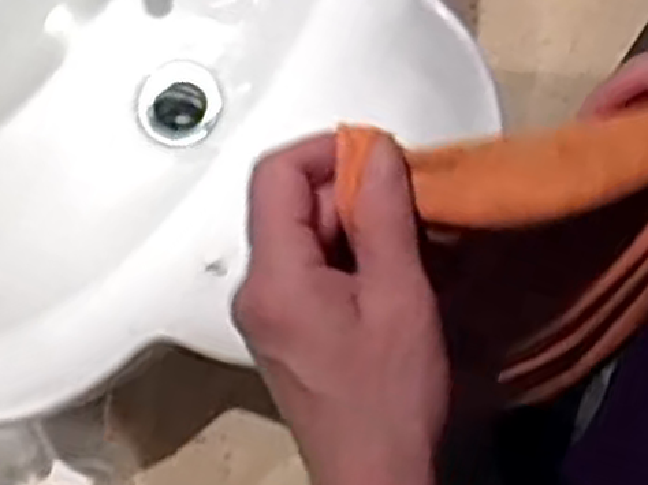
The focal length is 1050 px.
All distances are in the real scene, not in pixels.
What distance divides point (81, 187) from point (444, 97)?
0.28 m

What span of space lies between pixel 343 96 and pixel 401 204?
0.44 m

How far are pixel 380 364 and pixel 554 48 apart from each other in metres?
0.54

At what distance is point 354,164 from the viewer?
1.319 feet

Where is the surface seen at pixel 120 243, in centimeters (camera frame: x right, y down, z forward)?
(-14.4, 0.0, 77.4)

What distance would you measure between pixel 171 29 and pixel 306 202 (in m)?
0.45

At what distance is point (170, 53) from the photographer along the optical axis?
79.7cm

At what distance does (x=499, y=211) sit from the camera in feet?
1.38

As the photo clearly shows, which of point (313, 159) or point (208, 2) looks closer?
point (313, 159)

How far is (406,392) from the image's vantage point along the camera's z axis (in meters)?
0.36

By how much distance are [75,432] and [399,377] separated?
498mm

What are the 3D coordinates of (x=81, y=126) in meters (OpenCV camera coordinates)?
(-0.174, -0.085, 0.780)

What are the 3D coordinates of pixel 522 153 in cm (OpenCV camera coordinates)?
(8.2, -3.7, 42.8)

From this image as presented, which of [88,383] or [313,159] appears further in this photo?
[88,383]

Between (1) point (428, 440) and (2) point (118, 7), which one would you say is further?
(2) point (118, 7)

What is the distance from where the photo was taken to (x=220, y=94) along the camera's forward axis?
0.81 meters

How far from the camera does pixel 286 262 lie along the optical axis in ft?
1.20

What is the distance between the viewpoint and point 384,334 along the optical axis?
359 millimetres

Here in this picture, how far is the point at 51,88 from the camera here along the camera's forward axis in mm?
774

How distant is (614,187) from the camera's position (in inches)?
17.01

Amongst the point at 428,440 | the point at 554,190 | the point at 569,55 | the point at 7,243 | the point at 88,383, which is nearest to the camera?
the point at 428,440

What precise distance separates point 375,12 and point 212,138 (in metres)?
0.15

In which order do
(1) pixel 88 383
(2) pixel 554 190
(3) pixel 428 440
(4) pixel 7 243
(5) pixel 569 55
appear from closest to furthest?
(3) pixel 428 440 → (2) pixel 554 190 → (1) pixel 88 383 → (4) pixel 7 243 → (5) pixel 569 55
